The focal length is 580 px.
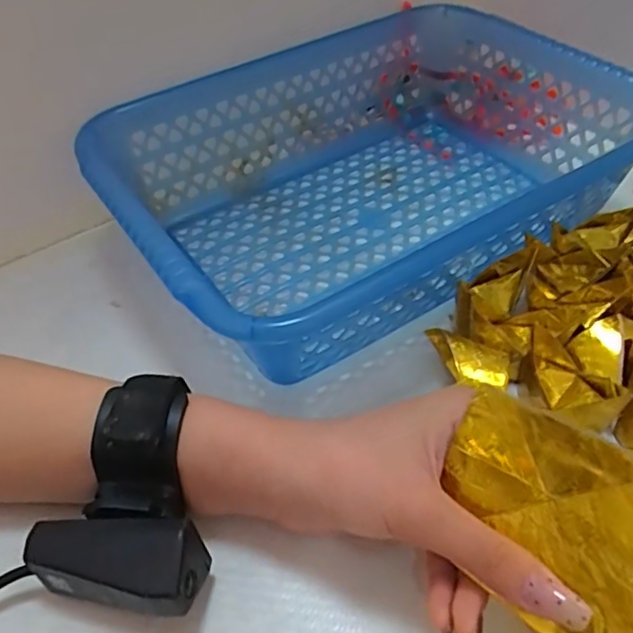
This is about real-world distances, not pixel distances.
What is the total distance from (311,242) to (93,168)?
0.146 metres

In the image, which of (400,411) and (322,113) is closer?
(400,411)

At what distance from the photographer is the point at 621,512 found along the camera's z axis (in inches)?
7.43

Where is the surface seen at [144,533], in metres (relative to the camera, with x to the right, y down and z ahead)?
(-0.069, 0.088, 0.236)

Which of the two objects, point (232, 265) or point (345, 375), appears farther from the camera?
point (232, 265)

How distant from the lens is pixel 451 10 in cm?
46.8

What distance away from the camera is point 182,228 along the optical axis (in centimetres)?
42.6

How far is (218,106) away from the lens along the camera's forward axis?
1.363 ft

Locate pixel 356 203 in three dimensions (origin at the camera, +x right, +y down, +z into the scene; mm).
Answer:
(30, -85, 435)

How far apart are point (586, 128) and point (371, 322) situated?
0.230 m

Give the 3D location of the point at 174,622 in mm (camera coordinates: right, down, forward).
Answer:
(-60, 130, 248)

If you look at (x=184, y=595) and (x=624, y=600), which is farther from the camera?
(x=184, y=595)

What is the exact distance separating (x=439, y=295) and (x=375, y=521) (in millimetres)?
157

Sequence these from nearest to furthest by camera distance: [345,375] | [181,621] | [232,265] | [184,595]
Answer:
[184,595]
[181,621]
[345,375]
[232,265]

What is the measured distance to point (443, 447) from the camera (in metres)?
0.229

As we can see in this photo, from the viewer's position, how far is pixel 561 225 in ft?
1.227

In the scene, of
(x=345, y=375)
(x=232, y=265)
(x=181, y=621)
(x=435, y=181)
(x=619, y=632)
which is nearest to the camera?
(x=619, y=632)

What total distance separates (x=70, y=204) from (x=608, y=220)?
1.186ft

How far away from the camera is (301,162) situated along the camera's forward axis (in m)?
0.468

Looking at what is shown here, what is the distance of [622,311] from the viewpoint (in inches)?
12.82

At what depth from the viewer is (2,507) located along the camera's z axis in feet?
0.921

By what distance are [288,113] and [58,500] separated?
0.313m

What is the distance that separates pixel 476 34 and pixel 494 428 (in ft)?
1.233
